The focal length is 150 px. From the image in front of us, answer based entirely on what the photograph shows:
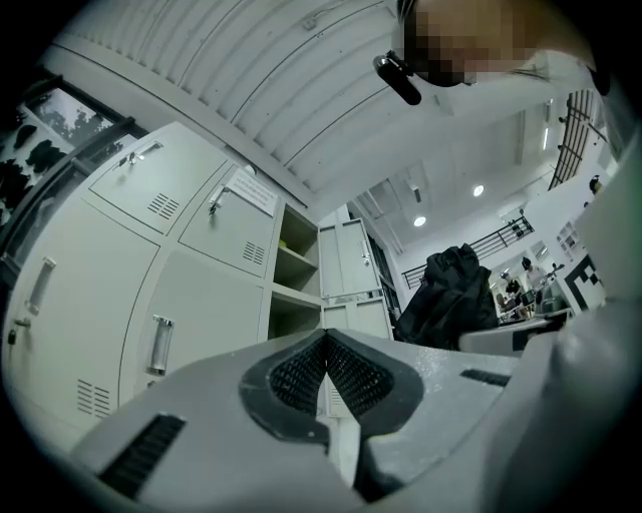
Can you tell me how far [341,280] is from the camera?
66.5cm

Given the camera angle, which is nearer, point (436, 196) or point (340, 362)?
point (340, 362)

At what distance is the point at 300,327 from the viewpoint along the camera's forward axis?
700 millimetres

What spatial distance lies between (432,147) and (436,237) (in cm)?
557.2

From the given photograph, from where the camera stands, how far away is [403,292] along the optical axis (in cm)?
510.3

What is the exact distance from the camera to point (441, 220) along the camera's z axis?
5108mm

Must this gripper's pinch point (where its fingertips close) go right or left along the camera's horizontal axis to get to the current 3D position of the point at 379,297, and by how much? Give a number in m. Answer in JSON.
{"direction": "right", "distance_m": 0.216}

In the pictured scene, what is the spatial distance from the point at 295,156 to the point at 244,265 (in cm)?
155.0

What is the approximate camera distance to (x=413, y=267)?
220.14 inches

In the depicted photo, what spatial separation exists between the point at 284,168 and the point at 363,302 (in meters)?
1.644

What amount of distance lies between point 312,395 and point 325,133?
1798 mm

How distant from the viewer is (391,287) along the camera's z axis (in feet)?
15.341

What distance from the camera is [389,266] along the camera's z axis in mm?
5651

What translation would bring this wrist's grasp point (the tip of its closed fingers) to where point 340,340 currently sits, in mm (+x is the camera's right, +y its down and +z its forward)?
(4, 1, -20)

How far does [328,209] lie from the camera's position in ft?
5.953

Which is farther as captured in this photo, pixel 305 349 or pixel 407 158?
pixel 407 158

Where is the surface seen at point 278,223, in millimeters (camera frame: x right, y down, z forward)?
(-181, -132, 609)

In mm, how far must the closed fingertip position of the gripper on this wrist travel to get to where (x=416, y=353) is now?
62

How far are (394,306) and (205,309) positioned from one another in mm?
5025

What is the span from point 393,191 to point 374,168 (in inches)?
139.92

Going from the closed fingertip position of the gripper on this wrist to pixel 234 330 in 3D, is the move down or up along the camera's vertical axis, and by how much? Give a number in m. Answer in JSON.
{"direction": "down", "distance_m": 0.127}

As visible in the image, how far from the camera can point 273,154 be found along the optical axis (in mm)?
1443

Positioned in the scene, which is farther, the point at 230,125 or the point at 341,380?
the point at 230,125

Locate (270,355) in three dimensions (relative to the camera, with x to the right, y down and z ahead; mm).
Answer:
(-27, 53, 69)

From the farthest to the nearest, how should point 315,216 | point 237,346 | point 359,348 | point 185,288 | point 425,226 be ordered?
point 425,226 > point 315,216 > point 237,346 > point 185,288 > point 359,348

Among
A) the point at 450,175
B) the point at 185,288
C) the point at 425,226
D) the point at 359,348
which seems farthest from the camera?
the point at 425,226

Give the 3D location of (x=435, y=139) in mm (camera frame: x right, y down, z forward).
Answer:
(1184, -1207, 1118)
